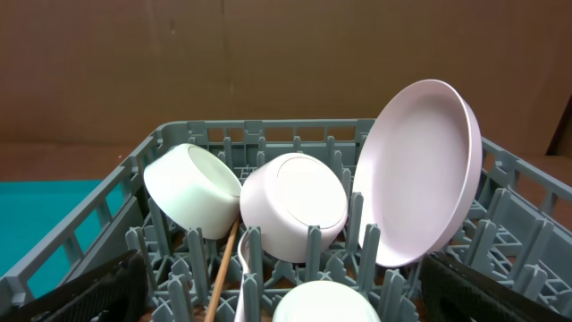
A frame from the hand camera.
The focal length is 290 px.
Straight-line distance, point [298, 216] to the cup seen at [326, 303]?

Around 4.6 inches.

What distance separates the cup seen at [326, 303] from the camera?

The camera is 6.0 inches from the cup seen at [326, 303].

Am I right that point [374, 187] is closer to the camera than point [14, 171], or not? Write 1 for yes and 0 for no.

1

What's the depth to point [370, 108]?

Somewhere near 23.1 inches.

